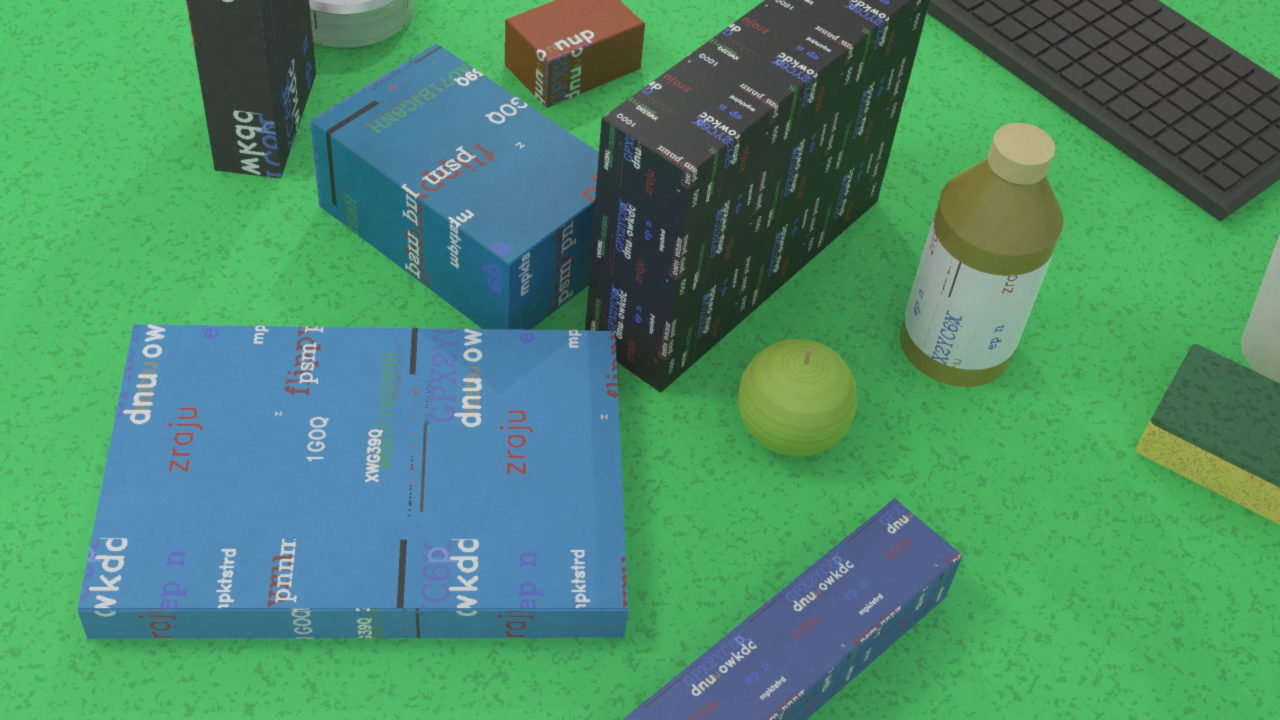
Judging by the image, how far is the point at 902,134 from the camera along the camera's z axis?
1028mm

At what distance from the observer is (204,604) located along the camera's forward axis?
0.749m

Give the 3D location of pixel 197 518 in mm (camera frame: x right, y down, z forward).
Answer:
(-209, 75, 778)

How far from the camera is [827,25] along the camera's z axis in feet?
2.733

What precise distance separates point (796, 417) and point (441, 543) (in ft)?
0.610

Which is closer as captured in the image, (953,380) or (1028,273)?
(1028,273)

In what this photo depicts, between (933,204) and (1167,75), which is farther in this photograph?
(1167,75)

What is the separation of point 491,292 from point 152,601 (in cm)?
23.7

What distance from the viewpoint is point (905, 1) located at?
2.790 ft

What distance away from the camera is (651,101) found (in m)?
0.786

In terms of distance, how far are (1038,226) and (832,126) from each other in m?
0.120

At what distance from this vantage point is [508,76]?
103.5 centimetres

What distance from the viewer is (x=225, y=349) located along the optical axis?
33.27 inches

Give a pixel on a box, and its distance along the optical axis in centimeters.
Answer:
[462,189], 87.3 centimeters

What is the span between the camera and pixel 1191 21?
1101 mm

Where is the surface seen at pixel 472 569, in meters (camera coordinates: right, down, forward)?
(-0.078, 0.098, 0.772)

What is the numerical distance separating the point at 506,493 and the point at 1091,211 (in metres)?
0.419

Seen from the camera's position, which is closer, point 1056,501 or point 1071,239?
point 1056,501
